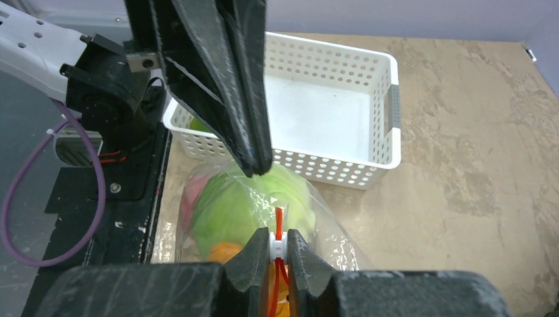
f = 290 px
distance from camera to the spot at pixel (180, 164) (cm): 42.5
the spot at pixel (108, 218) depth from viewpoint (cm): 37.3
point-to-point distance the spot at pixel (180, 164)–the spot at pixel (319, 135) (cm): 21.6
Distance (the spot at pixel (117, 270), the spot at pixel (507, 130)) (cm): 62.9
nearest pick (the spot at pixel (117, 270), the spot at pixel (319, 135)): spot at pixel (117, 270)
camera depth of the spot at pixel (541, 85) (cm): 56.5
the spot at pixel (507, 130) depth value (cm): 49.9
